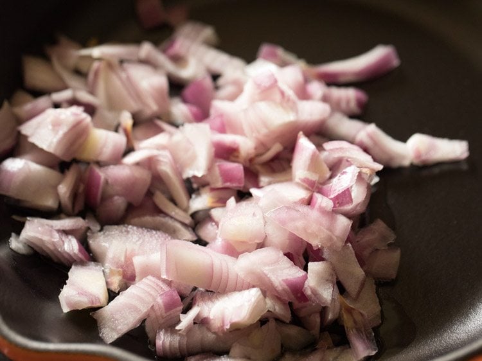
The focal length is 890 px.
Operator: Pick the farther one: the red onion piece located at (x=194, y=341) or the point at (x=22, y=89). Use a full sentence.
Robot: As for the red onion piece located at (x=194, y=341) and the point at (x=22, y=89), the farther away is the point at (x=22, y=89).
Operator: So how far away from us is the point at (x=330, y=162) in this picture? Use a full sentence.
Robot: The range from the camera to the point at (x=330, y=162) is 21.8 centimeters.
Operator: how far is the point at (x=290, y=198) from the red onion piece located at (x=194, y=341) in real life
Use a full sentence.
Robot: The segment joining the red onion piece located at (x=194, y=341) and the point at (x=290, y=198) has a length of 4.0 centimeters.
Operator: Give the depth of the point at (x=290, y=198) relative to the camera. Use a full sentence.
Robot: The point at (x=290, y=198) has a depth from the camera of 20.7 centimeters.
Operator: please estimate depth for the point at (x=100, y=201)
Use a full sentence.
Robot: The point at (x=100, y=201) appears at a camera distance of 21.9 centimeters.
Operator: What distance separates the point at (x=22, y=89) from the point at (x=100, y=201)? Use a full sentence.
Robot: The direct distance between the point at (x=22, y=89) and the point at (x=100, y=201) works out to 4.7 centimeters.
